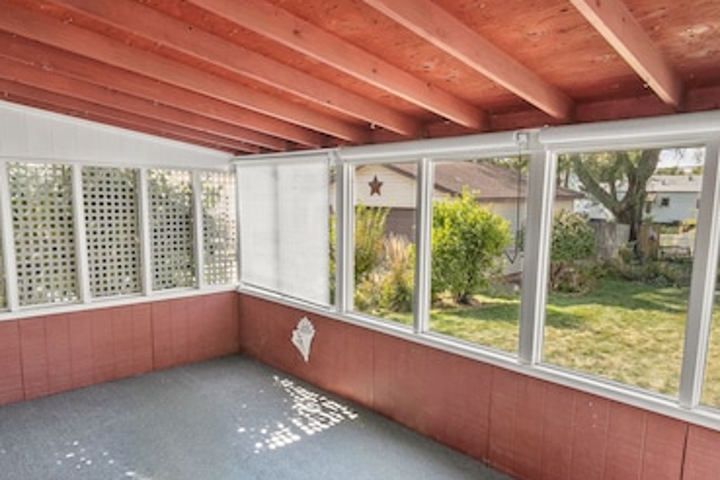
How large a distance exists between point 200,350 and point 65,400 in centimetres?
144

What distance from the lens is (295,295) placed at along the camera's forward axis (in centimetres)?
509

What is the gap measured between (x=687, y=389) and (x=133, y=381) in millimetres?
4758

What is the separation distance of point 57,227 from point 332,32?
12.0ft

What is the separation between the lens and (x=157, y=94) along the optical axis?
3367 millimetres

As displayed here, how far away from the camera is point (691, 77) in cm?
235

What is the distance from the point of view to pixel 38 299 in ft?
15.0

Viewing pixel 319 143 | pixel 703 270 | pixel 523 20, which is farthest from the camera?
pixel 319 143

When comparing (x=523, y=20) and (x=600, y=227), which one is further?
(x=600, y=227)

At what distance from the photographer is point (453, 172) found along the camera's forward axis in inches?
237

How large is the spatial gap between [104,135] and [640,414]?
4.96 meters

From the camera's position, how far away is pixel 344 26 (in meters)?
2.22

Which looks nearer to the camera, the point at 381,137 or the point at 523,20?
the point at 523,20

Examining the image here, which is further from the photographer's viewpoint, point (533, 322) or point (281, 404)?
point (281, 404)

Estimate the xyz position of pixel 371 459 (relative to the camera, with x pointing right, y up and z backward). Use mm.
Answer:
(89, -1586, -3426)

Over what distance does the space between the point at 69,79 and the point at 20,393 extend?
2906 mm

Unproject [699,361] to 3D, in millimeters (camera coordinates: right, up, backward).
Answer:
(1743, -631, -2438)

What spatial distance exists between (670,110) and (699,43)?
22.2 inches

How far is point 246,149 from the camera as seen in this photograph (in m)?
5.50

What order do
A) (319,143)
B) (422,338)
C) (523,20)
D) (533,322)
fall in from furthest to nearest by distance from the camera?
(319,143)
(422,338)
(533,322)
(523,20)

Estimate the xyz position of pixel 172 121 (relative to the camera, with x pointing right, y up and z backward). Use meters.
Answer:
(-1.60, 1.00, -4.30)

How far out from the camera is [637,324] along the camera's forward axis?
4.79 m

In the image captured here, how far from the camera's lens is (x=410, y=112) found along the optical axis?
3.56 meters
